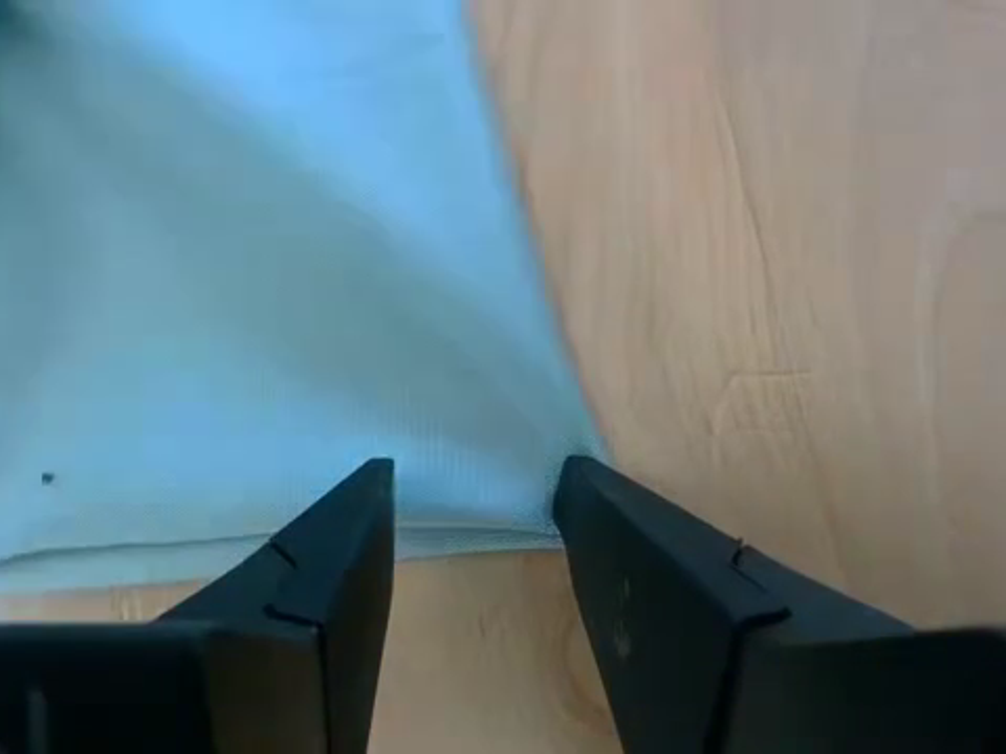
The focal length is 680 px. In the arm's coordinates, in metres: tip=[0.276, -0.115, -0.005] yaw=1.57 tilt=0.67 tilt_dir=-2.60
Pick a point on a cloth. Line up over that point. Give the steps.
Cloth: at (175, 292)
Where the gripper would land: (483, 501)
Offset right in the image ~ -0.064 m
Offset up in the image ~ 0.044 m
Image right, in the arm's axes = (cos(yaw), sin(yaw)) = (cos(1.57), sin(1.57)) = (0.001, 1.000)
Image up, in the arm's axes = (-sin(yaw), cos(yaw)) = (-1.000, 0.001)
Move = offset right * image right + offset up * image up = -0.064 * (0.001, 1.000) + 0.044 * (-1.000, 0.001) = (-0.044, -0.064) m
Goal = tip + move = (0.276, -0.115) + (-0.044, -0.064) = (0.232, -0.179) m
Length of the move = sqrt((-0.044)**2 + (-0.064)**2) = 0.078 m
Lined up before moving (within 0.02 m)? 0.078 >= 0.02, so no
